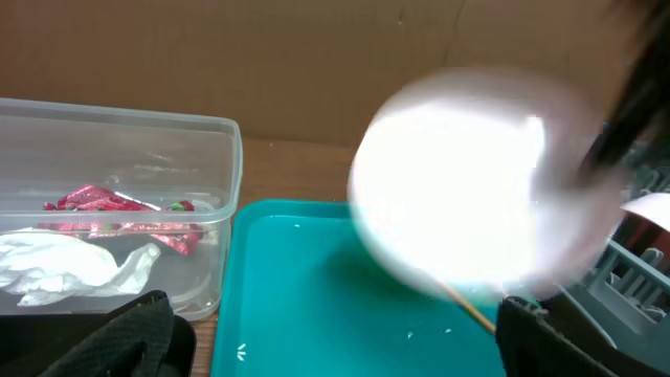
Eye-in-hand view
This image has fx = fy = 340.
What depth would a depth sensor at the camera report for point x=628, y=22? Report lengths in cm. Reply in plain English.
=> The camera sees point x=628, y=22 at a depth of 60.4cm.
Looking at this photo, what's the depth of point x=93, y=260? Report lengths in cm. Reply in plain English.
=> Relative to the camera, point x=93, y=260 sits at a depth of 24.8cm.
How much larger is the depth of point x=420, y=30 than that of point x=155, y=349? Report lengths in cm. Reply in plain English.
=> The range offset of point x=420, y=30 beyond point x=155, y=349 is 46.5cm.
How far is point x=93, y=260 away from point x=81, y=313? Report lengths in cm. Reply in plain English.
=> The distance from point x=93, y=260 to point x=81, y=313 is 3.8cm.
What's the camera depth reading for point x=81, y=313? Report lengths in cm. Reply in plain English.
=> In this image, the depth of point x=81, y=313 is roughly 24.2cm.
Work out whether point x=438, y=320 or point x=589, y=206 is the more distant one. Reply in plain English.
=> Between point x=589, y=206 and point x=438, y=320, the one that lies farther from the camera is point x=438, y=320.
